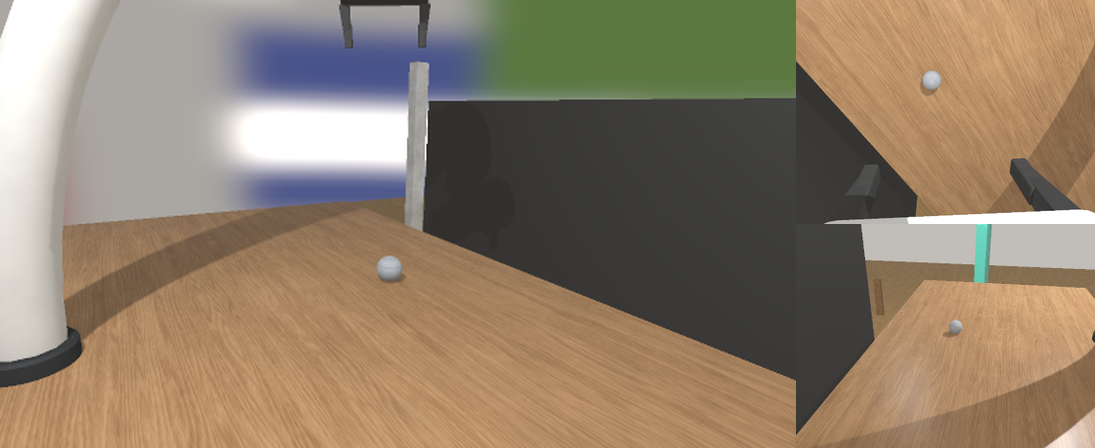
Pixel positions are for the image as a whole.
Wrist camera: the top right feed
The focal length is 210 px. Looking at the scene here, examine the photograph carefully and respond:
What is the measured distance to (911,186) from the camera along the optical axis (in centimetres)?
57.9

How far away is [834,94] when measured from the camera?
462mm

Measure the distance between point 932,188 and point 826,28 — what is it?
1.530ft

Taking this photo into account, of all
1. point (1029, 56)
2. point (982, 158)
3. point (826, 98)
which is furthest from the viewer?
point (826, 98)

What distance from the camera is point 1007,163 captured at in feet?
1.846

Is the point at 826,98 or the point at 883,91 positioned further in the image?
the point at 826,98

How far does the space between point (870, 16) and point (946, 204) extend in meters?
0.524

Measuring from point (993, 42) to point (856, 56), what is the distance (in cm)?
28.4

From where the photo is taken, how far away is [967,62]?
0.452 metres

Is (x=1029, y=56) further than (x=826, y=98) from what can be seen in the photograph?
No

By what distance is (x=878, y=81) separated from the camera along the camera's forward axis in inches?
17.97

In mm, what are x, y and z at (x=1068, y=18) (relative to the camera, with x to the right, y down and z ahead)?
(236, -179, 431)

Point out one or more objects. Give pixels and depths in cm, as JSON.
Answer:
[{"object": "ball", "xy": [931, 80], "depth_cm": 42.2}]

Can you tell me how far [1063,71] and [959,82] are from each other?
223 millimetres

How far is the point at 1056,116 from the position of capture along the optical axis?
0.514 m

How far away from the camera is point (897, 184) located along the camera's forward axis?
3.476ft

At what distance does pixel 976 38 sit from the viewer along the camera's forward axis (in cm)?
43.4

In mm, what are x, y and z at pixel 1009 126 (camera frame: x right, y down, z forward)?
(153, 35, 518)
